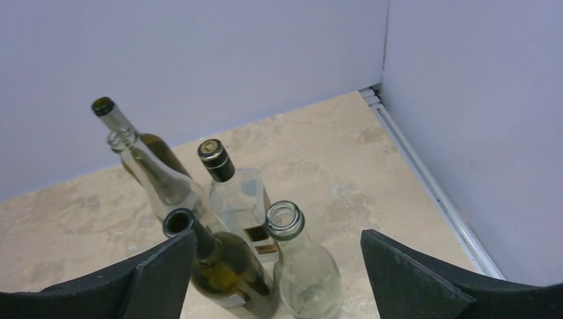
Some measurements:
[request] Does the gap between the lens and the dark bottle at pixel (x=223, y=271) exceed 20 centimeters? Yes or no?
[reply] yes
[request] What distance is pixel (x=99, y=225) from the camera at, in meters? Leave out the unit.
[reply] 0.632
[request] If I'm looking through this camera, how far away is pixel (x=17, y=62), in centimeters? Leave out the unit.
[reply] 52.9
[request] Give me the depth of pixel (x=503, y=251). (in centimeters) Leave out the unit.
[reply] 45.7
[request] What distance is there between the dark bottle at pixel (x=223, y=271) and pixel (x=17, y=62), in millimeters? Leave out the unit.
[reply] 549
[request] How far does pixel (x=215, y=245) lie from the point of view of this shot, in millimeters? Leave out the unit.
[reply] 296
